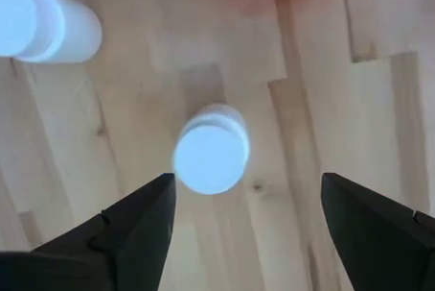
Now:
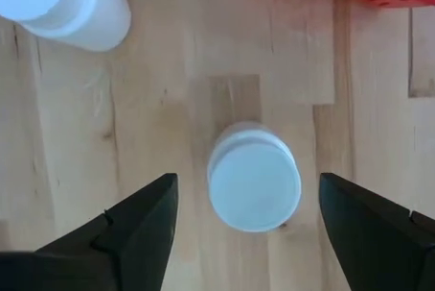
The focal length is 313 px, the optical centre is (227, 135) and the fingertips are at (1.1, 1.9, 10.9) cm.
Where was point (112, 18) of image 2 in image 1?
[83, 37]
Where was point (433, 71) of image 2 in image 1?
[371, 36]
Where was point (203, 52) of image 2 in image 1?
[167, 49]
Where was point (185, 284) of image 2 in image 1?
[185, 244]
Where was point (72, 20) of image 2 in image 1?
[50, 45]
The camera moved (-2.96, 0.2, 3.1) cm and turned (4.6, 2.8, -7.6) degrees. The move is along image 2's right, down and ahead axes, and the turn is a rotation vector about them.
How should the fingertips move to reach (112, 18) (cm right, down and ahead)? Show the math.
Same point in image 1: (83, 37)
Lens distortion: small
Without the rotation = (83, 37) rotated by (-4.6, -2.8, 7.6) degrees = (81, 43)
Shift in x = 81 − 112 = -31 px
Pixels from centre = 81 − 227 = -146 px
Depth = (focal length × move right − pixels from centre × move ahead) ÷ shift = (313 × (-2.96) − (-146) × 3.1) ÷ (-31) = (-926.48 − (-452.6)) ÷ (-31) = -473.88 ÷ (-31) = 15.3 cm
Right of the camera = (x − centre x) × depth ÷ focal length = (112 − 227) × 15.3 ÷ 313 = -5.6 cm
Down from the camera = (y − centre y) × depth ÷ focal length = (18 − 135) × 15.3 ÷ 313 = -5.7 cm
From the fingertips = (right, down, depth) − fingertips = (-5.6, -5.7, 15.3) − (1.1, 1.9, 10.9) = (-6.7, -7.6, 4.4) cm
Between the fingers? no
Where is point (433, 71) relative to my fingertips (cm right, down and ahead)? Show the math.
Same point in image 1: (371, 36)
Lens distortion: small
Without the rotation = (371, 36) rotated by (-4.6, -2.8, 7.6) degrees = (360, 83)
Shift in x = 360 − 433 = -73 px
Pixels from centre = 360 − 227 = 133 px
Depth = (focal length × move right − pixels from centre × move ahead) ÷ shift = (313 × (-2.96) − 133 × 3.1) ÷ (-73) = (-926.48 − 412.3) ÷ (-73) = -1338.78 ÷ (-73) = 18.3 cm
Right of the camera ≈ 12.2 cm
Down from the camera ≈ -3.8 cm
From the fingertips = (right, down, depth) − fingertips = (12.2, -3.8, 18.3) − (1.1, 1.9, 10.9) = (11.1, -5.7, 7.4) cm
Between the fingers? no
